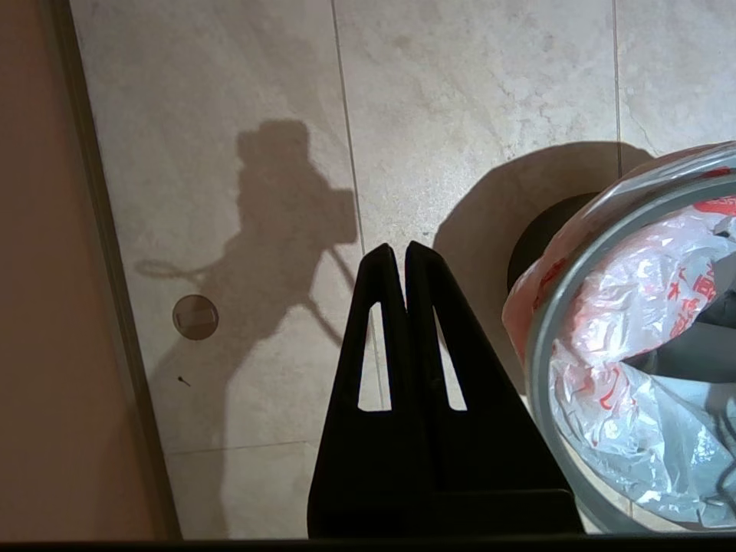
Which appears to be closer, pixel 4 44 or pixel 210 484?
pixel 4 44

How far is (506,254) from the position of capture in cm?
61.9

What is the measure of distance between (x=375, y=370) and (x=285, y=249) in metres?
0.194

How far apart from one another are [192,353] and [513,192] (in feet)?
1.508

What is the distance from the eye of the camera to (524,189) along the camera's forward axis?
60.8cm

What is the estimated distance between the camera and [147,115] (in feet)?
2.020

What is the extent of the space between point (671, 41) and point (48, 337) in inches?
29.58

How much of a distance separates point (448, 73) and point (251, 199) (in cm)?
28.4

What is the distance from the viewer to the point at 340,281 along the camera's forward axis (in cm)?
63.4

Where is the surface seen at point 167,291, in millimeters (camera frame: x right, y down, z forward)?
(-263, 20, 643)

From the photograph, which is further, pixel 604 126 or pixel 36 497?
pixel 604 126

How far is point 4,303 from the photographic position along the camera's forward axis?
0.439 meters

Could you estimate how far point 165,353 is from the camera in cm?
65.4

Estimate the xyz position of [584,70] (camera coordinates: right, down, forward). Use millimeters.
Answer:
(251, -239, 584)

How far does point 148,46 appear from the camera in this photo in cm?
60.5

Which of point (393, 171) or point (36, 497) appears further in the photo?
point (393, 171)

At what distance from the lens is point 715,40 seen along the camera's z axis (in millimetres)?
573
